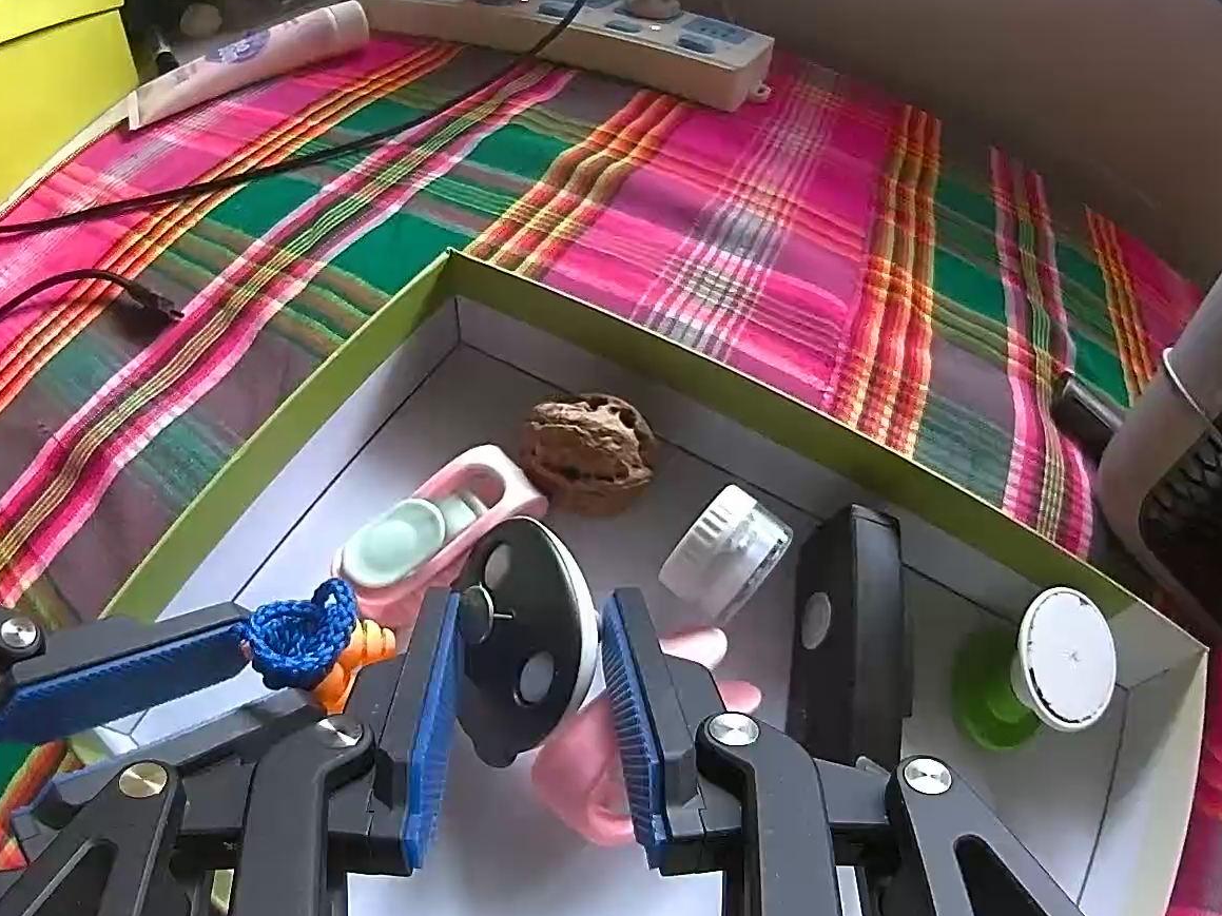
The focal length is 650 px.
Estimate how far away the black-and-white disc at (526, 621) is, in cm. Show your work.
Actual size ≈ 4.3 cm
Opposite edges: (526, 516), (528, 752)
Apparent size = sqrt((528 - 526)^2 + (752 - 516)^2) = 236 px
Distance = focal length * actual size / apparent size = 650 * 4.3 / 236 = 11.8 cm
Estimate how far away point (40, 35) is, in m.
0.236
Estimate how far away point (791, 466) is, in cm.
14.6
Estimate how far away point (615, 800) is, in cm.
10.0
